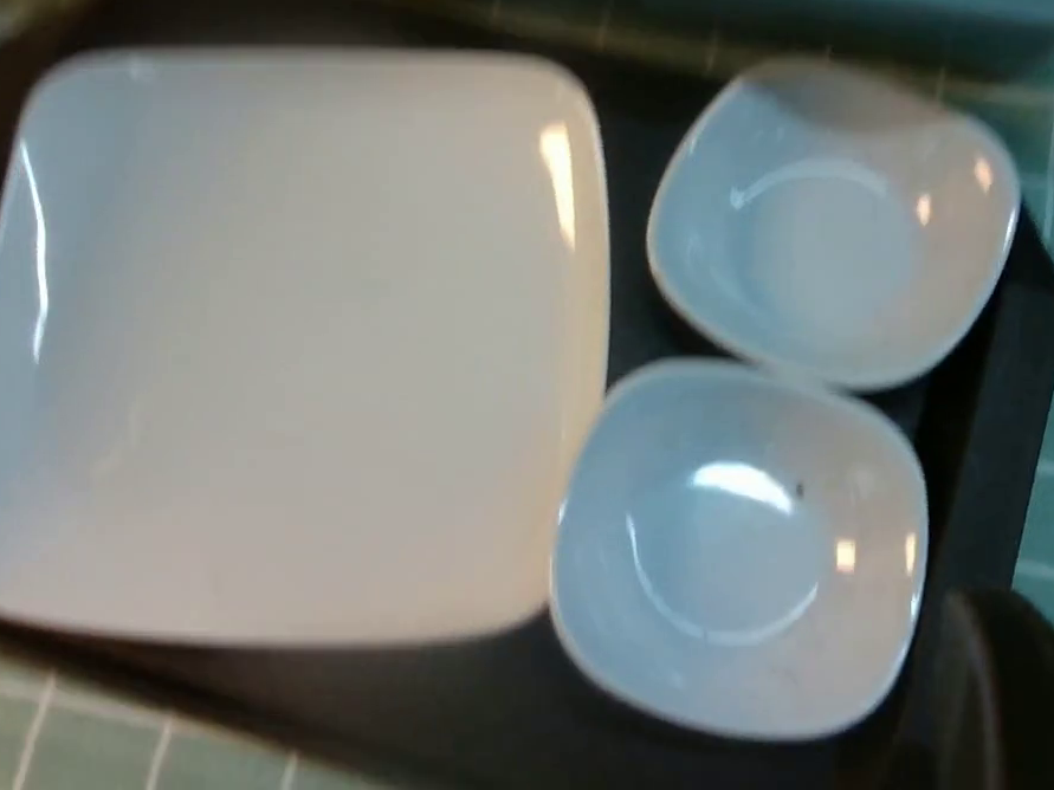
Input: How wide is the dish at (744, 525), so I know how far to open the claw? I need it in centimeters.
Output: approximately 12.4 cm
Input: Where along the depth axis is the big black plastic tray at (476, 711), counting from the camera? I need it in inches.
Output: approximately 15.0 in
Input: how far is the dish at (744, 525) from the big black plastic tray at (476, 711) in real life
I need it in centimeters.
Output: approximately 11.7 cm
